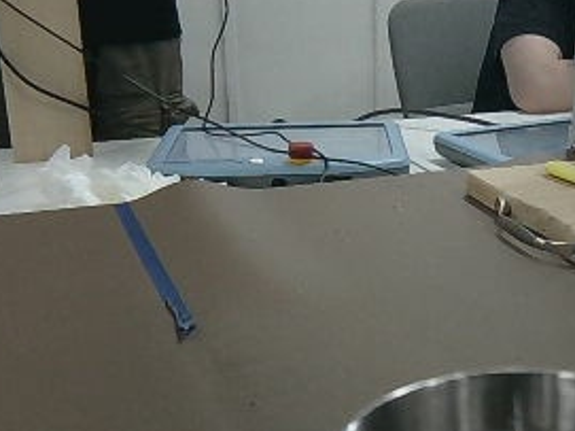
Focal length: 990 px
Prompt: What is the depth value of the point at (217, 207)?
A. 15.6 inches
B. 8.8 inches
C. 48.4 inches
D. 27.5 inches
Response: D

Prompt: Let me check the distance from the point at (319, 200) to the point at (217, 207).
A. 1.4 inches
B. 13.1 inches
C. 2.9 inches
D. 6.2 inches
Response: C

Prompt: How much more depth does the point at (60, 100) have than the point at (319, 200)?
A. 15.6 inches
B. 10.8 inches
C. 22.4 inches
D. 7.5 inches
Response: C

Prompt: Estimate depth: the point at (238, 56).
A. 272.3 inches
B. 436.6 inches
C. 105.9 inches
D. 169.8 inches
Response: C

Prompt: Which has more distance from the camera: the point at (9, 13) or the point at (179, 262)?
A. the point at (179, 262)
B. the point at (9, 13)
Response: B

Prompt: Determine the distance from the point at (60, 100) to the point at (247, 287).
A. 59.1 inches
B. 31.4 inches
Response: B

